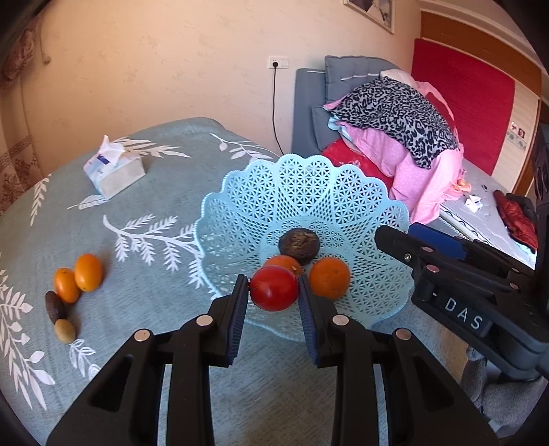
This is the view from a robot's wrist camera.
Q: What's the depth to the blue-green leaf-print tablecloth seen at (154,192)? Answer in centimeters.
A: Roughly 29cm from the viewpoint.
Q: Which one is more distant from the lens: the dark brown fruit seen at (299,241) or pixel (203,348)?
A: It would be the dark brown fruit seen at (299,241).
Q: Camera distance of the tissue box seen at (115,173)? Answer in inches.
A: Roughly 11in from the viewpoint.
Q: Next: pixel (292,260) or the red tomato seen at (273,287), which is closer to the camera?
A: Closer: the red tomato seen at (273,287)
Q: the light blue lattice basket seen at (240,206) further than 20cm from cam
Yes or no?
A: yes
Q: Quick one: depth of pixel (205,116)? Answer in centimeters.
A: 106cm, roughly.
